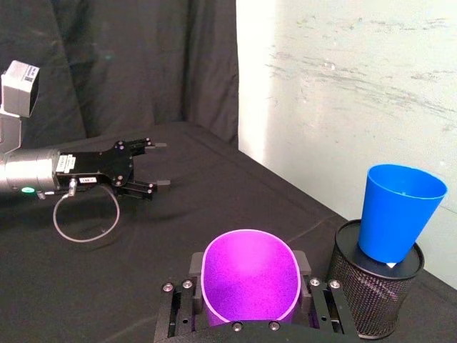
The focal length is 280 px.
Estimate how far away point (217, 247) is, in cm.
16.3
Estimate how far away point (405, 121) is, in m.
0.612
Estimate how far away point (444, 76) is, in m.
0.531
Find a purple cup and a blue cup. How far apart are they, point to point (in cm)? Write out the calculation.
Purple cup: pixel (250, 268), depth ≈ 17.1 cm
Blue cup: pixel (403, 196), depth ≈ 22.7 cm
Difference across the image ≈ 13.5 cm
Depth difference = 22.7 - 17.1 = 5.6 cm
Total distance = √(difference across the image² + depth difference²) = √(13.5² + 5.6²) = 14.6 cm
